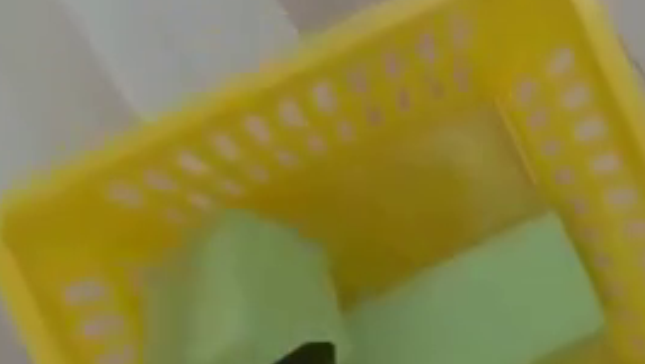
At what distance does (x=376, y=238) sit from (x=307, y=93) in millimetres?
56

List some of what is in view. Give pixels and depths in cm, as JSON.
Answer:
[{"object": "yellow bin", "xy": [66, 217], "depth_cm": 15.2}]

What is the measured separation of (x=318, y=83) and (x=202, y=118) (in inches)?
0.85

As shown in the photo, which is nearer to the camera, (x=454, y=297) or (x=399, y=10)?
(x=399, y=10)

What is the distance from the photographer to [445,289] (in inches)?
6.51

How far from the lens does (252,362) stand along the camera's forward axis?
5.82 inches

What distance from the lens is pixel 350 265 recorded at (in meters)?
0.193

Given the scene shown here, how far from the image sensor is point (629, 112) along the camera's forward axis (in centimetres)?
13.2

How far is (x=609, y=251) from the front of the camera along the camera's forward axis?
0.162 metres

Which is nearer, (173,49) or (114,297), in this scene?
(114,297)

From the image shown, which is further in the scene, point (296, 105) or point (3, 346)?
point (3, 346)

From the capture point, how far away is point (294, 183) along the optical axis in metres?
0.187

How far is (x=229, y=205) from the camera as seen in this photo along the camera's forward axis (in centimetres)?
18.1

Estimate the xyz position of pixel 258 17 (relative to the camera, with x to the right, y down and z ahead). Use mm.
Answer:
(-15, -39, 198)

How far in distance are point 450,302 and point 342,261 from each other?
0.118 ft

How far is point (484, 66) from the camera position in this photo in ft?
0.566

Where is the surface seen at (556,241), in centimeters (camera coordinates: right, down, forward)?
(5.0, 1.2, 16.3)
